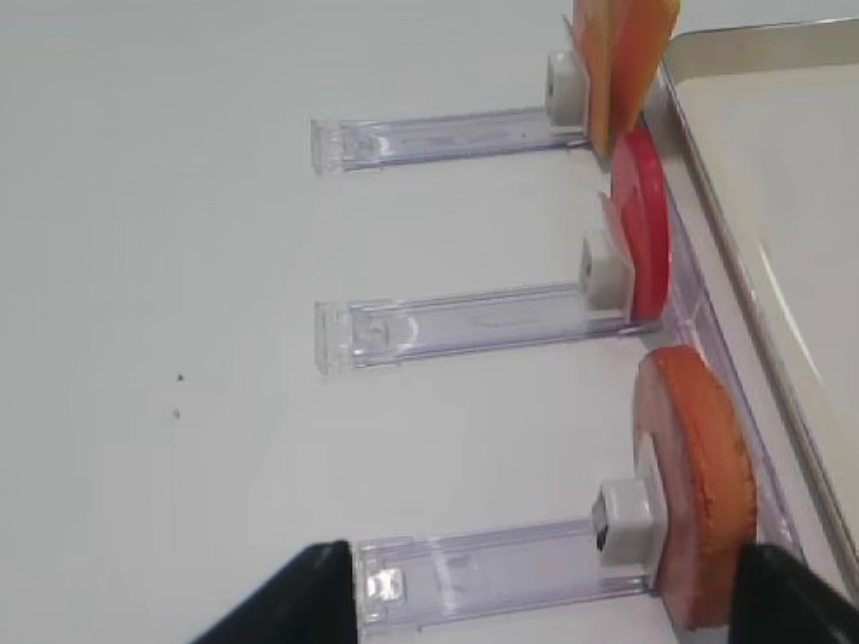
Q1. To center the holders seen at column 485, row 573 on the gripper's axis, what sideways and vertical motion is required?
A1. You'd move 2 cm to the left and 12 cm down.

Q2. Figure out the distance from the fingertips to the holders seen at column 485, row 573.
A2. My estimate: 22 cm.

